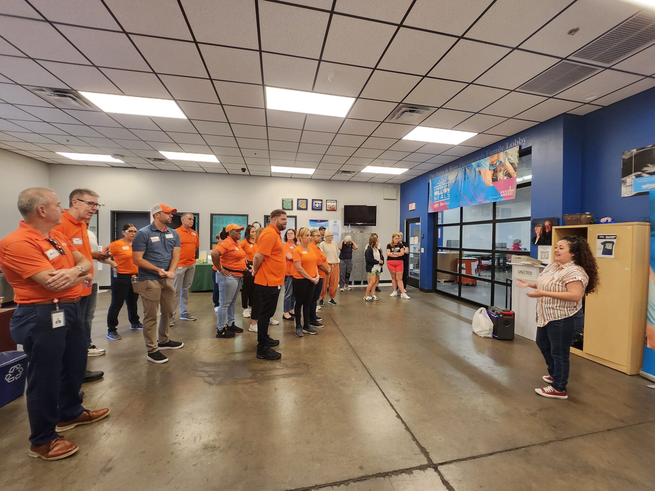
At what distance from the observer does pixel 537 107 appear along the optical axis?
12.0 ft

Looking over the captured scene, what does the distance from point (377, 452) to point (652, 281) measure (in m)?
3.34

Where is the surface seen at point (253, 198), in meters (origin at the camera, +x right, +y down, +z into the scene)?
(-2.29, -1.44, 8.06)

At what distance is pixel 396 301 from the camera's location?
6.08 m

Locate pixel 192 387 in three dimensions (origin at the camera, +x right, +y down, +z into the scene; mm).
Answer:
(-1276, 1334, 2459)

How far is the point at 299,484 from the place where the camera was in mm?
1495

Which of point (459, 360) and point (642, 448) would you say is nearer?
point (642, 448)

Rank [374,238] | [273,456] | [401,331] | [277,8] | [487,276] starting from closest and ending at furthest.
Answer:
[273,456] < [277,8] < [401,331] < [374,238] < [487,276]

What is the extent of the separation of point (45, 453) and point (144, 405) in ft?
2.02

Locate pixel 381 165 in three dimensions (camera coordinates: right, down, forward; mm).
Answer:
(1396, -2075, 6766)

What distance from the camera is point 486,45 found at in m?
2.53

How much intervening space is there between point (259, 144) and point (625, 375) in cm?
626

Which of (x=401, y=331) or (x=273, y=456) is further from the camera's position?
(x=401, y=331)

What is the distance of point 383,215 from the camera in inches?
349

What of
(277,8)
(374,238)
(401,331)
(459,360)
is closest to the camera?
(277,8)

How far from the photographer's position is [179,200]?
302 inches

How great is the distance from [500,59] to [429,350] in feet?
11.1

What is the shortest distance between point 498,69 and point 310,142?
3192 millimetres

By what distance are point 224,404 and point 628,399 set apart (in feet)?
11.9

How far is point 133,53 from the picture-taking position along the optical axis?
107 inches

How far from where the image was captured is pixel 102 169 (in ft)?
23.8

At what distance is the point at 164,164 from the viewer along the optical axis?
6930 mm

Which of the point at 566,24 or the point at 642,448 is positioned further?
the point at 566,24
